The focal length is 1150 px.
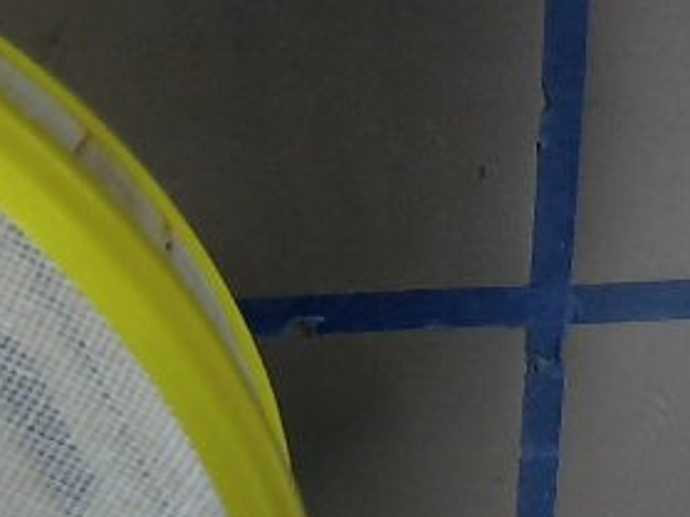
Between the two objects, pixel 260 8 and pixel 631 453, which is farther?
pixel 631 453

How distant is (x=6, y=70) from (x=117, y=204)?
0.87 inches

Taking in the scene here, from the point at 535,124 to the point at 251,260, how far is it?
0.071 metres

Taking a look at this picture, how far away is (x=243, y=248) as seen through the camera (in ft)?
0.864

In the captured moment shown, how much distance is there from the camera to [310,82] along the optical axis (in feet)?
0.839

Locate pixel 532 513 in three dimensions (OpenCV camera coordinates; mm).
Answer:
(47, 64, 297)

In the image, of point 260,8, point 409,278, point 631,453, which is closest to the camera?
point 260,8

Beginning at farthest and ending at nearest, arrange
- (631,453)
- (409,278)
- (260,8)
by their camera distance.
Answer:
(631,453)
(409,278)
(260,8)

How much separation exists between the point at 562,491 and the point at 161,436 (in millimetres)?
176

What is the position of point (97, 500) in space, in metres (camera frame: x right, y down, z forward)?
(-0.032, 0.032, 0.148)

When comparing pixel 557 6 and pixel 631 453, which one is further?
pixel 631 453

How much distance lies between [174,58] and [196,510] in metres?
0.129

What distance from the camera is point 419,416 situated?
11.16 inches

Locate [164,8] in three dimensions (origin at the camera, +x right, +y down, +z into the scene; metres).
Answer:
(-0.039, -0.054, 0.245)

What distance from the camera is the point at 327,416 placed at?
27.9cm

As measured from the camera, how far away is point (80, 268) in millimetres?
116

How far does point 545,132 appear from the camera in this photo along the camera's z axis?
0.269 m

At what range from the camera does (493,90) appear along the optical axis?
0.264 meters

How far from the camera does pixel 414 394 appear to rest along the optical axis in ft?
0.924

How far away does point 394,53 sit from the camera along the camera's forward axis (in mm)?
257

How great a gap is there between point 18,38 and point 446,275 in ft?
0.366

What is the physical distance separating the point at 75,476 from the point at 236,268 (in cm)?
12.1
